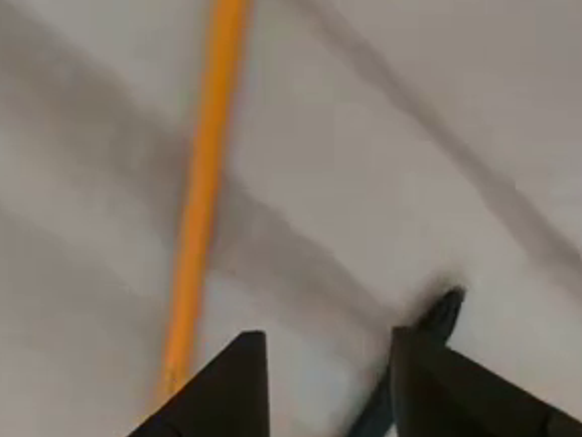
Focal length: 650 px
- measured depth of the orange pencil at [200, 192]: 17.3 cm
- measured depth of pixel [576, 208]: 18.4 cm
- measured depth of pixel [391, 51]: 16.3 cm
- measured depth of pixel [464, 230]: 18.5 cm
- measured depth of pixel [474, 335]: 19.9 cm
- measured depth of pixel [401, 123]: 17.1 cm
